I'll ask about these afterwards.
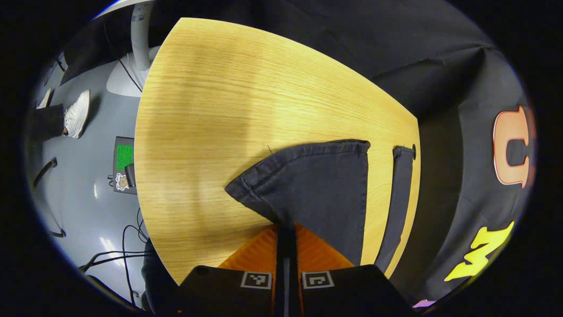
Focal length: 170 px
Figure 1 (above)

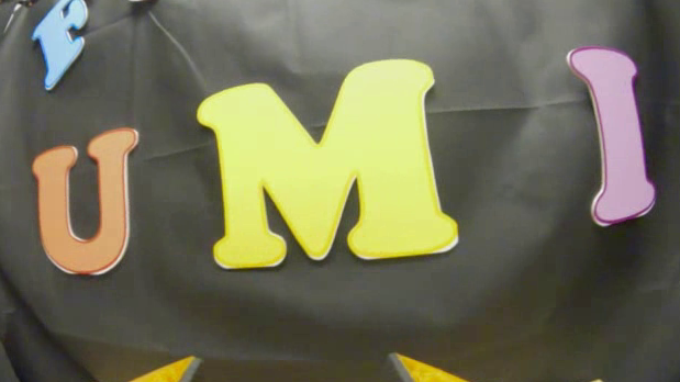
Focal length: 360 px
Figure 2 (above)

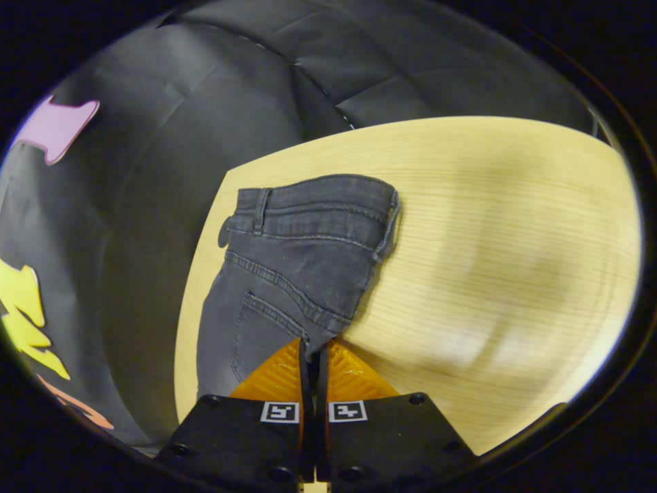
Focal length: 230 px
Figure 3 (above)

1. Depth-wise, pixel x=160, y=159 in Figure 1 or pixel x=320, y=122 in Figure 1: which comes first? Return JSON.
{"answer": "pixel x=160, y=159 in Figure 1"}
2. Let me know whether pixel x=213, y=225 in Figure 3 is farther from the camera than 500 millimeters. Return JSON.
{"answer": false}
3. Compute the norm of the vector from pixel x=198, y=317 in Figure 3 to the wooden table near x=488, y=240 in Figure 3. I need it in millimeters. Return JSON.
{"answer_mm": 415}
